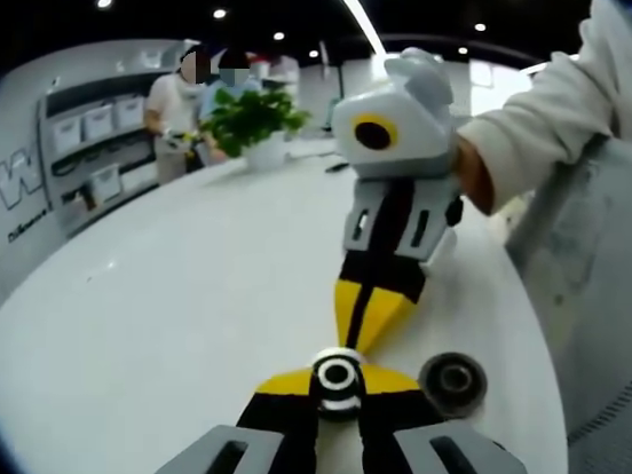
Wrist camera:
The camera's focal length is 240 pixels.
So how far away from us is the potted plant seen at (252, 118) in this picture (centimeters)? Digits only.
66.9
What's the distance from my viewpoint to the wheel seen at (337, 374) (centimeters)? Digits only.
11.9
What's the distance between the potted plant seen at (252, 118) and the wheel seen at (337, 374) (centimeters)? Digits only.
73.7
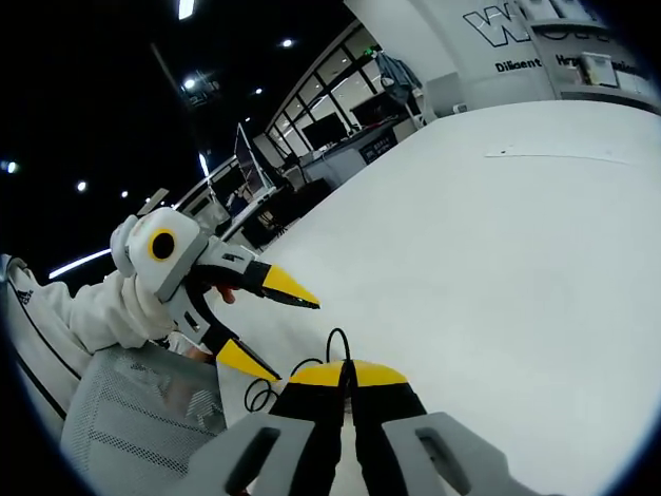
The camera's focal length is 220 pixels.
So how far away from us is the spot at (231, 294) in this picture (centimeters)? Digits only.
23.4
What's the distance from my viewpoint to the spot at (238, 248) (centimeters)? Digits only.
19.7
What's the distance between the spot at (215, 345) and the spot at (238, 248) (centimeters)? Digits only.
9.1
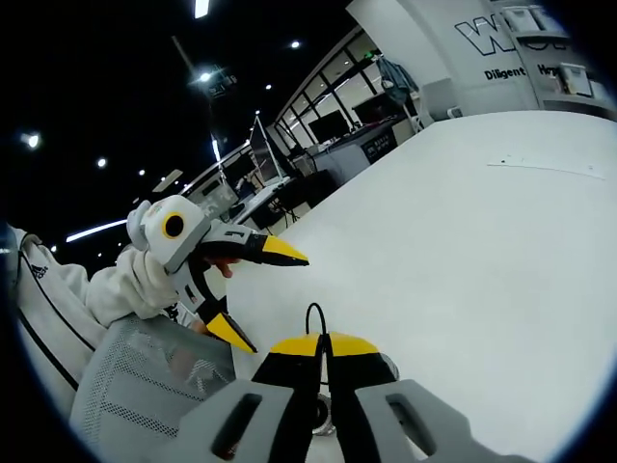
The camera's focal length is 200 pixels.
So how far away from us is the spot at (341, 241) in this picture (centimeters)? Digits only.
37.5
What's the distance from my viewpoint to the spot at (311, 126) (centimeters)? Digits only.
216.8
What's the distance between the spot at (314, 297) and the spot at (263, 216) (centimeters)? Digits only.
297.3
